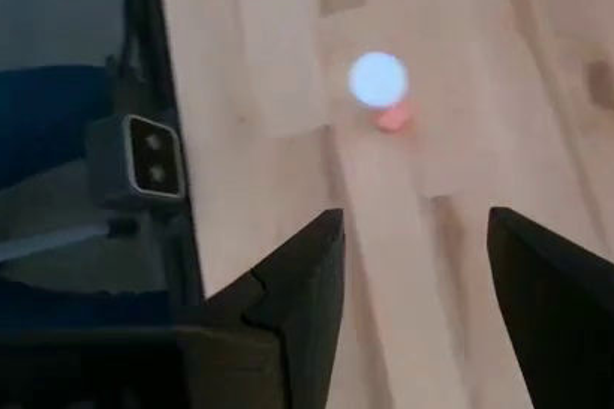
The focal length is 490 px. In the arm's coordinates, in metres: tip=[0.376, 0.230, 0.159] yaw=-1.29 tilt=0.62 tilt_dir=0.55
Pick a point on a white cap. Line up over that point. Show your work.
White cap: at (376, 74)
Where the gripper would land: (451, 244)
Error right in the picture: about -0.030 m
Error up in the picture: about 0.077 m
Picture right, in the arm's axes = (cos(yaw), sin(yaw)) = (cos(-1.29), sin(-1.29)) = (0.277, -0.961)
Picture up, in the arm's axes = (-sin(yaw), cos(yaw)) = (0.961, 0.277)
Move = error right * picture right + error up * picture up = -0.030 * (0.277, -0.961) + 0.077 * (0.961, 0.277) = (0.066, 0.050) m
Target = tip + move = (0.376, 0.230) + (0.066, 0.050) = (0.442, 0.280) m
Length of the move = sqrt(0.066^2 + 0.050^2) = 0.083 m
Lined up before moving (within 0.02 m)? 0.083 >= 0.02, so no
